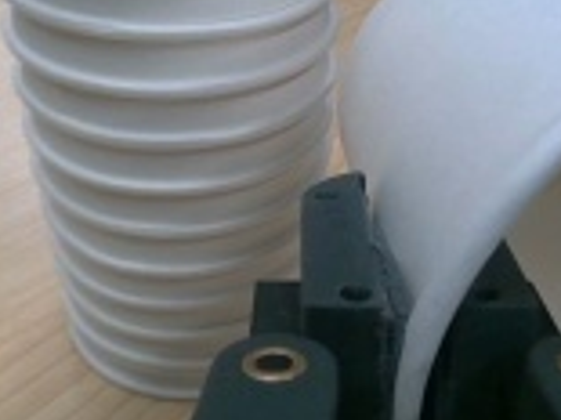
Who's closer to the camera, pixel (153, 204) or pixel (530, 171)? Tell me briefly.

Pixel (530, 171) is the nearer one.

whats closer to the camera pixel (305, 161) or pixel (537, 363)
Tell me briefly.

I'd say pixel (537, 363).

How far is pixel (114, 418) from me, looking through this camera? Answer in metres. Tell me briefly.

Its depth is about 0.245 m.

